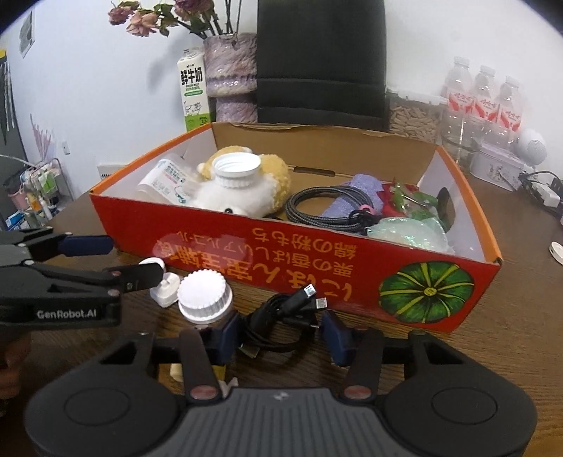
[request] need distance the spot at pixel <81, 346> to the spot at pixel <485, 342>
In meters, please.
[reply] 0.32 m
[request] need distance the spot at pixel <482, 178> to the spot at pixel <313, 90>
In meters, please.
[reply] 0.36 m
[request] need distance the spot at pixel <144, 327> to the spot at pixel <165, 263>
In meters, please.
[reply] 0.07 m
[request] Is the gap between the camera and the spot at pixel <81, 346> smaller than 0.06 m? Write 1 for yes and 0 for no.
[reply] 0
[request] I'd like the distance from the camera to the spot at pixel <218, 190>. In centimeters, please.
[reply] 21 cm
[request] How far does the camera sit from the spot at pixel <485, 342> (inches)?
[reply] 6 in
